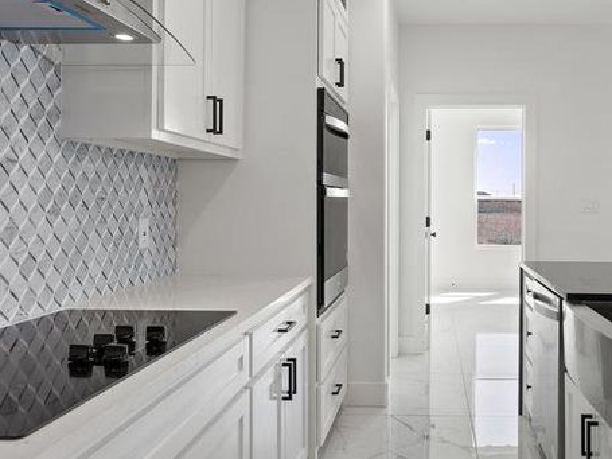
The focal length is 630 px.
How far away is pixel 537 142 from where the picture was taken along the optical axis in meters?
5.12

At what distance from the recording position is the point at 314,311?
281 cm

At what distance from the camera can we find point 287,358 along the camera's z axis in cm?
239

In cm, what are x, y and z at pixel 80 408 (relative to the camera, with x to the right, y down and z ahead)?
(-35, 28, 110)

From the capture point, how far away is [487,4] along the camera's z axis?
459 centimetres

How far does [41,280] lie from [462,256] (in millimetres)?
7283

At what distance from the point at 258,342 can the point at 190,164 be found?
1204 mm

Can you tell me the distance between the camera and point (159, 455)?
4.32 ft

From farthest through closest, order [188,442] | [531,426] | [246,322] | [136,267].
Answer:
[531,426], [136,267], [246,322], [188,442]

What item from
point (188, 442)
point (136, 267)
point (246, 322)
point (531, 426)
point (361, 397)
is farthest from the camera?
point (361, 397)

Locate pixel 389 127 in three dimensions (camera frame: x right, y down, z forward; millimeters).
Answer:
(636, -773, 4686)

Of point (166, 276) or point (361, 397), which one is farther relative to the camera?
point (361, 397)

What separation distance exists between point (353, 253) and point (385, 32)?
139cm

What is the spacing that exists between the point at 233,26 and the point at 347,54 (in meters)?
1.11

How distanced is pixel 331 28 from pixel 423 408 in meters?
2.24

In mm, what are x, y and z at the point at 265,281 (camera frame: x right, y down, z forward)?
(-151, 209, 2642)

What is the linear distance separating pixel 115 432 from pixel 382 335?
271 centimetres

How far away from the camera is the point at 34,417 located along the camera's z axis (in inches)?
41.9

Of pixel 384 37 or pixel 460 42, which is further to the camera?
pixel 460 42

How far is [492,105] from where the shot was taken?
203 inches

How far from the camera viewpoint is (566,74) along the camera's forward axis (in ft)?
16.6

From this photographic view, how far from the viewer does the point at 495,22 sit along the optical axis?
16.6 feet

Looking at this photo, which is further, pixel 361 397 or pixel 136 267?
pixel 361 397
